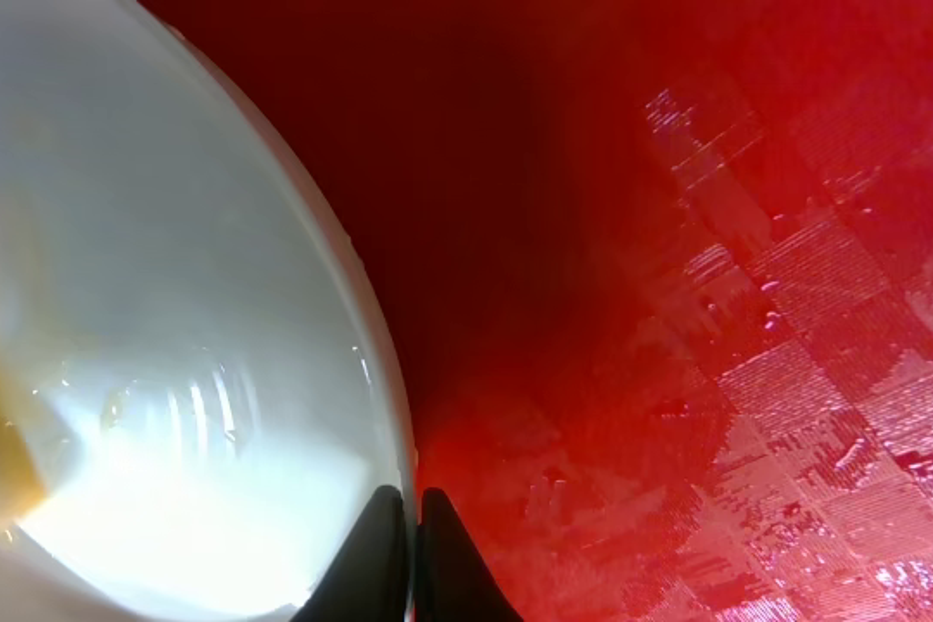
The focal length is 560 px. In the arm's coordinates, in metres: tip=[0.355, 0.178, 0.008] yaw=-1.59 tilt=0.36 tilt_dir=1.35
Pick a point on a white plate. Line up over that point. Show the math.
White plate: pixel (123, 166)
Spot straight below the gripper: (433, 465)
Error right in the picture ≈ -0.062 m
Error up in the picture ≈ 0.054 m
Picture right, in the arm's axes = (cos(yaw), sin(yaw)) = (cos(-1.59), sin(-1.59)) = (-0.019, -1.000)
Picture up, in the arm's axes = (-sin(yaw), cos(yaw)) = (1.000, -0.019)
Move = error right × picture right + error up × picture up = -0.062 × (-0.019, -1.000) + 0.054 × (1.000, -0.019) = (0.055, 0.061) m
Goal = tip + move = (0.355, 0.178) + (0.055, 0.061) = (0.410, 0.239) m
Distance to move = √(0.055² + 0.061²) = 0.082 m
Lined up already (within 0.02 m)? 0.082 ≥ 0.02, so no
